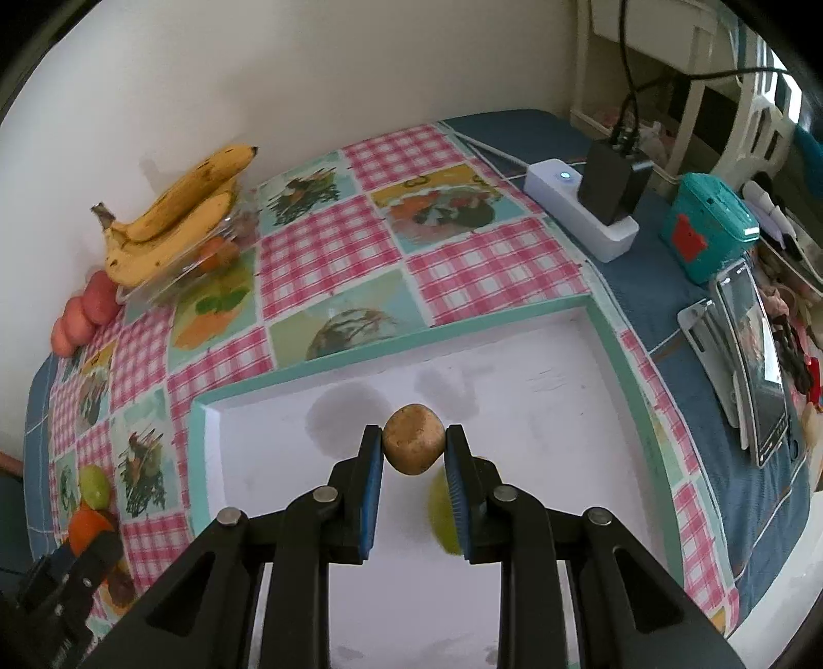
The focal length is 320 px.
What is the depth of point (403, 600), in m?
0.145
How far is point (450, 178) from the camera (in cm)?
28.8
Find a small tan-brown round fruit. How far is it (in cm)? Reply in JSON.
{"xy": [413, 445], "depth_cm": 10.7}
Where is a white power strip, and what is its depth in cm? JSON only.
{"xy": [582, 216], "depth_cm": 21.7}
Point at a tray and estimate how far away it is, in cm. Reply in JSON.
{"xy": [391, 342], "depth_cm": 19.6}
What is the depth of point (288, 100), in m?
0.269
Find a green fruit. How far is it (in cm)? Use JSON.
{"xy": [441, 520], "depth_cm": 14.8}
